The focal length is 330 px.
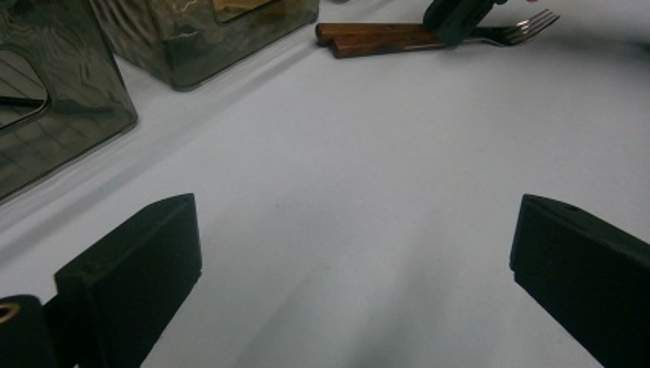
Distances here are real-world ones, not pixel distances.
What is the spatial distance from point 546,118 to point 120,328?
261mm

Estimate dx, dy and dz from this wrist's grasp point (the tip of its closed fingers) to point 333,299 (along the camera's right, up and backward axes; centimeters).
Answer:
(-0.6, -4.0, -2.2)

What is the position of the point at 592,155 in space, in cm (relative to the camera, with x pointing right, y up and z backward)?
(16.7, 1.8, -20.5)

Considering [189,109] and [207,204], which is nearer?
[207,204]

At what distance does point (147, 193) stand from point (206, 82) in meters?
0.094

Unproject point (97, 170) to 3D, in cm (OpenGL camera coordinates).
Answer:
(-11.5, 0.7, -16.7)

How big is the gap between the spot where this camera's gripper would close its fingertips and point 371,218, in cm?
5.1

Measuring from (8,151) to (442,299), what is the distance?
0.196 meters

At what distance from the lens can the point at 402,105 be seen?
0.222 meters

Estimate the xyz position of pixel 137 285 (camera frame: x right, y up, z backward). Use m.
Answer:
(-0.036, -0.019, -0.063)

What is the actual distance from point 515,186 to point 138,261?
187 millimetres

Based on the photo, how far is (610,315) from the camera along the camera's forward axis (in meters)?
0.064

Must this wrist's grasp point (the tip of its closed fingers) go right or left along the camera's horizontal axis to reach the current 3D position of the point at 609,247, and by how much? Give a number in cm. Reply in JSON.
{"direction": "right", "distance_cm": 4.5}

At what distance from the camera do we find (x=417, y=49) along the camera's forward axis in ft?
0.887

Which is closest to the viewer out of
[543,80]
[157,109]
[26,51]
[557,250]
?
[557,250]

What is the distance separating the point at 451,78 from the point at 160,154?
20.5 cm

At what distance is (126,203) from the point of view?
0.513 ft

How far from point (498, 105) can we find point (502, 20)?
0.476ft

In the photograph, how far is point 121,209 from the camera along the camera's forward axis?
15.4 cm

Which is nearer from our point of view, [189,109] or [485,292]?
[485,292]

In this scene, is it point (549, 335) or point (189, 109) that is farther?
point (189, 109)

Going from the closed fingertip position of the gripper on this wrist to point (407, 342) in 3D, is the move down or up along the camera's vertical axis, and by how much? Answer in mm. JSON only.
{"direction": "down", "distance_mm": 53}

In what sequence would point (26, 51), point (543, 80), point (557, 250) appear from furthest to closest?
point (543, 80) → point (26, 51) → point (557, 250)

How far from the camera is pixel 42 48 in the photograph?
0.135m

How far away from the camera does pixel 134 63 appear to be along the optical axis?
22.4cm

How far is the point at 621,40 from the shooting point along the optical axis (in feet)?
1.025

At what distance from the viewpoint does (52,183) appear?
0.525 feet
